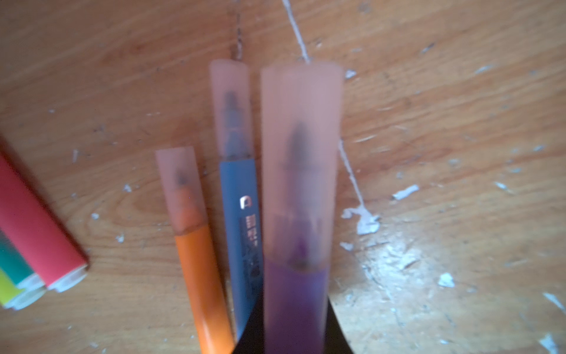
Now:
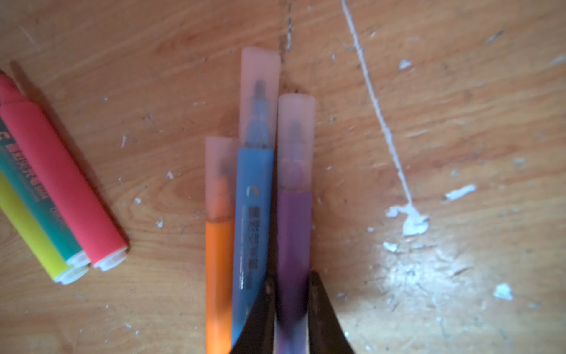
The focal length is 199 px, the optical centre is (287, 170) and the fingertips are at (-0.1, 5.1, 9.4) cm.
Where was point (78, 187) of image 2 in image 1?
[27, 205]
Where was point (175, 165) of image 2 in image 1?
[133, 177]
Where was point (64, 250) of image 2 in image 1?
[14, 274]
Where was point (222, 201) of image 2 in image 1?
[186, 212]
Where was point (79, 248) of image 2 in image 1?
[31, 271]
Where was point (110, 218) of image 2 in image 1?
[65, 236]
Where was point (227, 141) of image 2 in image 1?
[181, 152]
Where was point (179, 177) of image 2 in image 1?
[137, 190]
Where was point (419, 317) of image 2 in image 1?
[376, 309]
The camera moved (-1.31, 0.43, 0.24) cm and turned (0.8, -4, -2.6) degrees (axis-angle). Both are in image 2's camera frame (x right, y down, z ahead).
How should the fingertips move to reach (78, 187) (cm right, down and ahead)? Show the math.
Same point in image 1: (27, 205)
Lens distortion: small
Without the rotation = (27, 205) rotated by (-0.8, 4, 2.6) degrees = (60, 194)
Disparity in x = 60 - 78 = -18 px
Pixels from centre = 60 - 287 = -227 px
Depth = (focal length * move right - pixels from centre * move ahead) / disparity = (199 * (-1.31) - (-227) * 0.24) / (-18) = (-260.69 - (-54.48)) / (-18) = -206.21 / (-18) = 11.5 cm
Right of the camera = (x - centre x) * depth / focal length = (78 - 287) * 11.5 / 199 = -12.1 cm
Down from the camera = (y - centre y) * depth / focal length = (187 - 170) * 11.5 / 199 = 1.0 cm
From the fingertips = (right, down, depth) - fingertips = (-12.1, 1.0, 11.5) - (-0.1, 5.1, 9.4) = (-12.0, -4.1, 2.1) cm
Between the fingers? no
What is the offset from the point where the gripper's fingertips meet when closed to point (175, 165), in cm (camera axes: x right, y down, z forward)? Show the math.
Same point in image 1: (133, 177)
Lens distortion: small
Without the rotation = (133, 177) rotated by (-0.8, 4, 2.6) degrees = (154, 173)
Disparity in x = 154 - 175 = -21 px
Pixels from centre = 154 - 287 = -133 px
Depth = (focal length * move right - pixels from centre * move ahead) / disparity = (199 * (-1.31) - (-133) * 0.24) / (-21) = (-260.69 - (-31.92)) / (-21) = -228.77 / (-21) = 10.9 cm
Right of the camera = (x - centre x) * depth / focal length = (175 - 287) * 10.9 / 199 = -6.1 cm
Down from the camera = (y - centre y) * depth / focal length = (165 - 170) * 10.9 / 199 = -0.3 cm
From the fingertips = (right, down, depth) - fingertips = (-6.1, -0.3, 10.9) - (-0.1, 5.1, 9.4) = (-6.0, -5.4, 1.5) cm
Between the fingers? no
